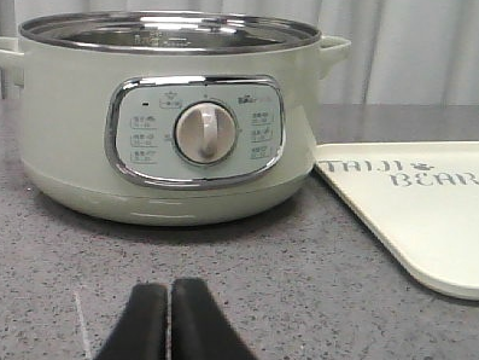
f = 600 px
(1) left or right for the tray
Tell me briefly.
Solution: Right, no doubt.
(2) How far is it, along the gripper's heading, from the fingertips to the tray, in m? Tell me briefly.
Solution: I'd say 0.315 m.
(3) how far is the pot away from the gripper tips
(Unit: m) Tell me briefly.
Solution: 0.264 m away.
